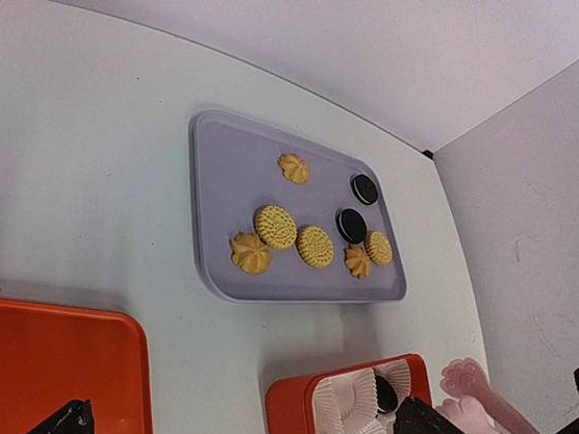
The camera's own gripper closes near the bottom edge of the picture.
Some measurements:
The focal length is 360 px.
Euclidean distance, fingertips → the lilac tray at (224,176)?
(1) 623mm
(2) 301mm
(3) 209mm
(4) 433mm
(2) 301mm
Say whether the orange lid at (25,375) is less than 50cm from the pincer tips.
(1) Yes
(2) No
(1) Yes
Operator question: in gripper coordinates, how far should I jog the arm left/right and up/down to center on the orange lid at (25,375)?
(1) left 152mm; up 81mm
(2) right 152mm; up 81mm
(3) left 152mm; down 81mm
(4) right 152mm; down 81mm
(3) left 152mm; down 81mm
